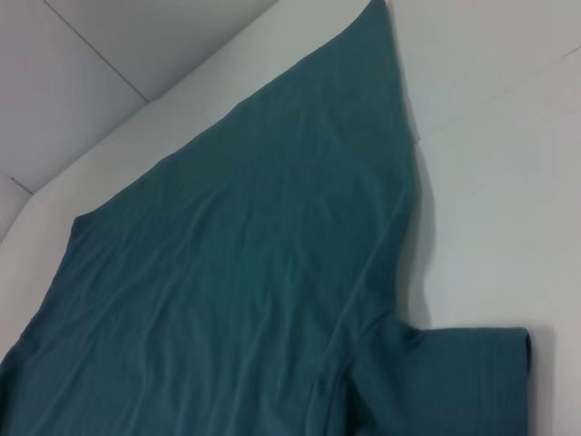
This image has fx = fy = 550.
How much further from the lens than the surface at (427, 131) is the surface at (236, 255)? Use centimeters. The additional distance from the camera to the surface at (236, 255), beyond the surface at (427, 131), is 6.5 cm.
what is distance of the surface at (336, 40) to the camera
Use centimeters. The z-distance from the camera to the surface at (336, 40) is 61.7 cm.
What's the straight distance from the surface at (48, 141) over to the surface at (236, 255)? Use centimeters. Measured point to point, the surface at (48, 141) and the surface at (236, 255) are 82.2 cm apart.
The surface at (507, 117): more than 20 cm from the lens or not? yep
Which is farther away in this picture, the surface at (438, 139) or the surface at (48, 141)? Of the surface at (438, 139) and the surface at (48, 141), the one with the larger depth is the surface at (48, 141).
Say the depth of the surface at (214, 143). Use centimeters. The z-distance from the camera to the surface at (214, 143) is 66.9 cm.
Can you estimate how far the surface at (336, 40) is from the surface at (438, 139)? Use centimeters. The straight-line distance between the surface at (438, 139) and the surface at (336, 40) is 28.0 cm.
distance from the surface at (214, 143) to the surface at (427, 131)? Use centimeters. The distance separating the surface at (214, 143) and the surface at (427, 131) is roughly 33.5 cm.
